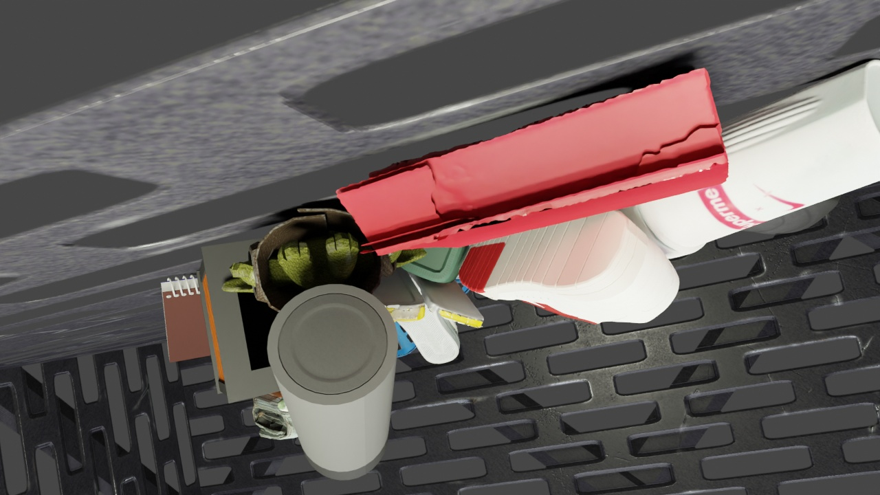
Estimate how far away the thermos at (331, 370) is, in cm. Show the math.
Edges: (331, 284), (331, 478)
Actual size across the line of sight ≈ 15.4 cm
Size in pixels = 478 - 284 = 194 px
Focal length ≈ 630 px
Distance = focal length * actual size / size in pixels = 630 * 15.4 / 194 = 50.0 cm
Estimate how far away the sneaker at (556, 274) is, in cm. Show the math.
Edges: (459, 269), (676, 271)
Actual size across the line of sight ≈ 19.6 cm
Size in pixels = sqrt((676 - 459)^2 + (271 - 269)^2) = 217 px
Distance = focal length * actual size / size in pixels = 630 * 19.6 / 217 = 56.9 cm
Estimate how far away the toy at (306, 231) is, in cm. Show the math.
Edges: (252, 293), (393, 267)
Actual size across the line of sight ≈ 11.7 cm
Size in pixels = sqrt((393 - 252)^2 + (293 - 267)^2) = 143 px
Distance = focal length * actual size / size in pixels = 630 * 11.7 / 143 = 51.5 cm
